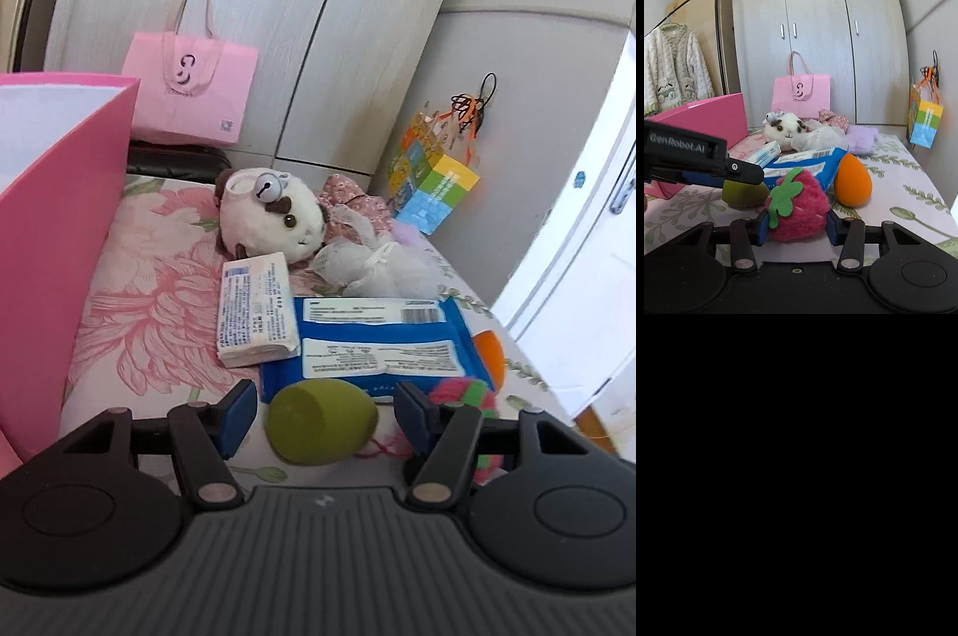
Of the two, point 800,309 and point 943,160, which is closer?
point 800,309

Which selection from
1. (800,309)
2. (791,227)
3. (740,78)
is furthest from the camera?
(740,78)

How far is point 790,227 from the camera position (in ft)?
0.385

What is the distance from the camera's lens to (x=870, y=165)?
0.256 m

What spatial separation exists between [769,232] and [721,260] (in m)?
0.051

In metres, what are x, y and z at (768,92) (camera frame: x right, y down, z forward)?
(-0.199, -0.400, 1.052)

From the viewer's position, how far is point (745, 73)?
101.4cm

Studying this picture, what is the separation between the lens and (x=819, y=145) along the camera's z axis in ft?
0.803

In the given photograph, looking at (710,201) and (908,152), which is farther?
(908,152)

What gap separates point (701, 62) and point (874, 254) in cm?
136.2

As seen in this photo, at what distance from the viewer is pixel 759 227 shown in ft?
0.319

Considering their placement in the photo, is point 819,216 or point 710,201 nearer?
point 819,216

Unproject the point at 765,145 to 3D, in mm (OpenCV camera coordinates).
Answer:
(-53, -17, 267)

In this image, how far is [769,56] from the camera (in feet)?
3.133

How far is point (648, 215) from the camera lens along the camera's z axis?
0.164 meters

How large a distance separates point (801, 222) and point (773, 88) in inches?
41.10

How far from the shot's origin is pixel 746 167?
13.3cm

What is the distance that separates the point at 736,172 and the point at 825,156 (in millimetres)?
109

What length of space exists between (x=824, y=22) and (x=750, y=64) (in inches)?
20.34

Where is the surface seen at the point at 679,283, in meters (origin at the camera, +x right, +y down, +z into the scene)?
(-0.038, 0.038, 0.036)

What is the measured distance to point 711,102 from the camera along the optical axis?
289 mm

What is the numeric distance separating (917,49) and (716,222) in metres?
1.148

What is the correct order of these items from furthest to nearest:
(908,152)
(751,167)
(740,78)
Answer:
(740,78) → (908,152) → (751,167)
